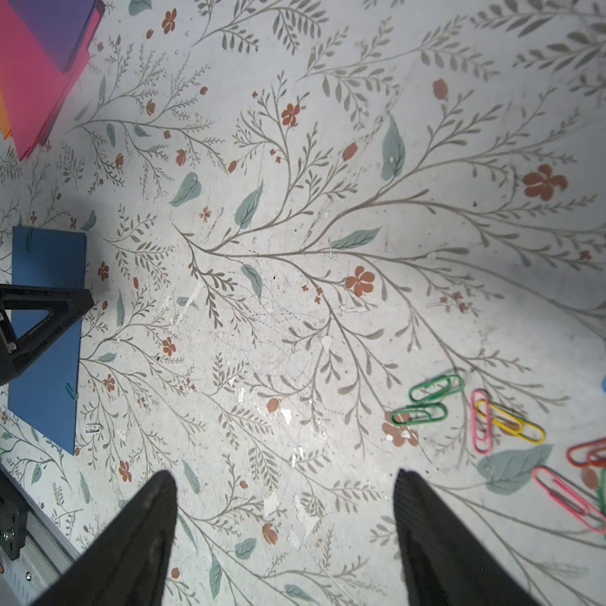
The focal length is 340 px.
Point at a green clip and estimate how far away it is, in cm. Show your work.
Position in the image: (423, 413)
Edge pixels: (390, 417), (447, 410)
Size in pixels = √((447 − 390)² + (417 − 410)²) = 57 px
Real size ≈ 2.8 cm
Depth = focal length × real size ÷ size in pixels = 340 × 2.8 ÷ 57 = 16.7 cm
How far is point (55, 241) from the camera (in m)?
0.351
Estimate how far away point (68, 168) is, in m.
0.338
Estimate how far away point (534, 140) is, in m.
0.148
